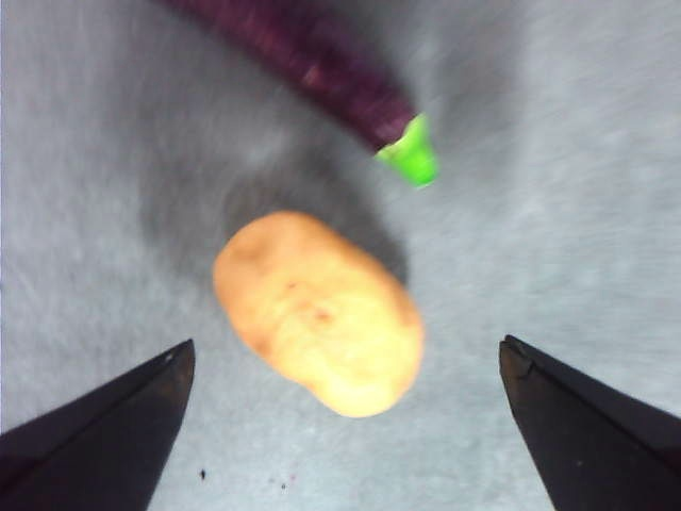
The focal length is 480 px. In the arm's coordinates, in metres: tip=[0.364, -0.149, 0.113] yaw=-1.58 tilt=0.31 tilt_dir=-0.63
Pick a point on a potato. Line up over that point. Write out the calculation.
Potato: at (309, 300)
Spot straight below the gripper: (325, 315)
Gap right in the image ≈ -0.006 m
Gap up in the image ≈ 0.005 m
Image right, in the arm's axes = (cos(yaw), sin(yaw)) = (cos(-1.58), sin(-1.58)) = (-0.009, -1.000)
Image up, in the arm's axes = (-sin(yaw), cos(yaw)) = (1.000, -0.009)
Move = gap right · image right + gap up · image up = -0.006 · (-0.009, -1.000) + 0.005 · (1.000, -0.009) = (0.005, 0.006) m
Goal = tip + move = (0.364, -0.149) + (0.005, 0.006) = (0.369, -0.143) m
Length of the move = √(0.005² + 0.006²) = 0.008 m
Lined up before moving (within 0.02 m)? 0.008 < 0.02, so yes
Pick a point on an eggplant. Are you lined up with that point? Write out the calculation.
Eggplant: at (301, 42)
Spot straight below the gripper: (325, 315)
Gap right in the image ≈ -0.006 m
Gap up in the image ≈ 0.103 m
Image right, in the arm's axes = (cos(yaw), sin(yaw)) = (cos(-1.58), sin(-1.58)) = (-0.009, -1.000)
Image up, in the arm's axes = (-sin(yaw), cos(yaw)) = (1.000, -0.009)
Move = gap right · image right + gap up · image up = -0.006 · (-0.009, -1.000) + 0.103 · (1.000, -0.009) = (0.103, 0.005) m
Goal = tip + move = (0.364, -0.149) + (0.103, 0.005) = (0.467, -0.144) m
Length of the move = √(0.103² + 0.005²) = 0.103 m
Lined up (within 0.02 m)? 0.103 ≥ 0.02, so no
